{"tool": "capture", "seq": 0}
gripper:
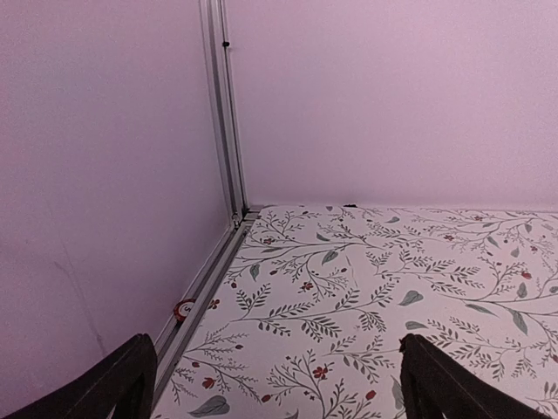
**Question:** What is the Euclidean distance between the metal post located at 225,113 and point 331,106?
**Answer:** 0.172 meters

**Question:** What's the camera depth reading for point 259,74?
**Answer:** 0.444 meters

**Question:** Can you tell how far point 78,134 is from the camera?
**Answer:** 0.209 meters

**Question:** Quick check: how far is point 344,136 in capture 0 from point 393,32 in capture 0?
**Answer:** 0.185 meters

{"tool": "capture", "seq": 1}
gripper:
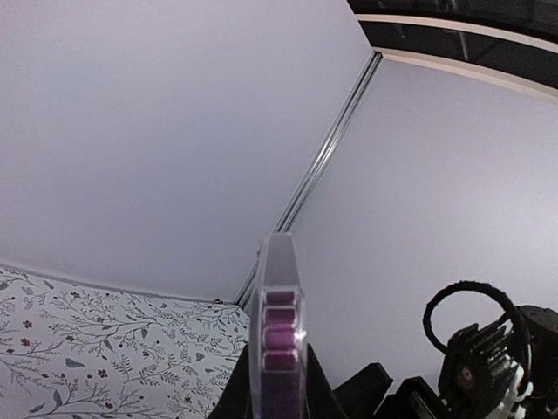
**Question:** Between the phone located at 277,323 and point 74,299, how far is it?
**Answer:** 0.557 meters

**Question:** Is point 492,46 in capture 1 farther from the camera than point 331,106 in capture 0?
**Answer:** yes

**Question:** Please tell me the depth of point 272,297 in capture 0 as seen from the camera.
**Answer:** 0.318 meters

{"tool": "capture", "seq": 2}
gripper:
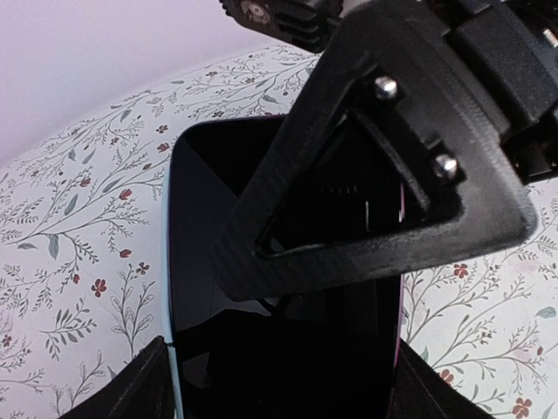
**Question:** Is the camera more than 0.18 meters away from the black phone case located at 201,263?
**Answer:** no

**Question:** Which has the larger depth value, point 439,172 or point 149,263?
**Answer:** point 149,263

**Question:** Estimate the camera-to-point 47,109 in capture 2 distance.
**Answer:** 0.376 meters

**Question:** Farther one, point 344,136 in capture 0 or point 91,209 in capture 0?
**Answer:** point 344,136 in capture 0

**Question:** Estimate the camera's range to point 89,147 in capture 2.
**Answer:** 0.348 meters

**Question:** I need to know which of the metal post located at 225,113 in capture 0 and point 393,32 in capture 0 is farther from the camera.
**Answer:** the metal post located at 225,113 in capture 0

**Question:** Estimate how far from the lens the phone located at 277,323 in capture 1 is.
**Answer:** 0.071 meters

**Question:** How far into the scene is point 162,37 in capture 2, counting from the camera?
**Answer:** 0.409 meters

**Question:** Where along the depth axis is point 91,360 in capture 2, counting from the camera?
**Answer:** 0.178 meters

